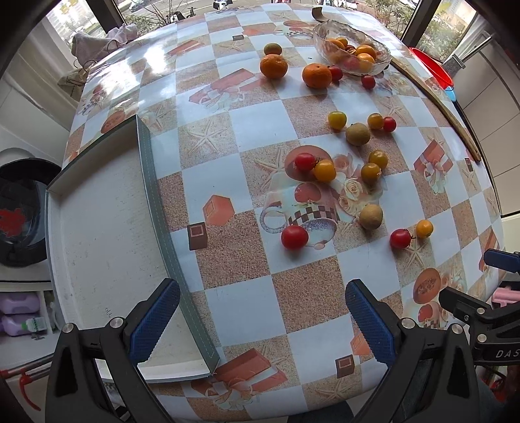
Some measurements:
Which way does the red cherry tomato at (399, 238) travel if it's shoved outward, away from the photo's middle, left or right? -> Right.
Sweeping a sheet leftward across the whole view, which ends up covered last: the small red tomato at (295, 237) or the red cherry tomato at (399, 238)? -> The small red tomato.
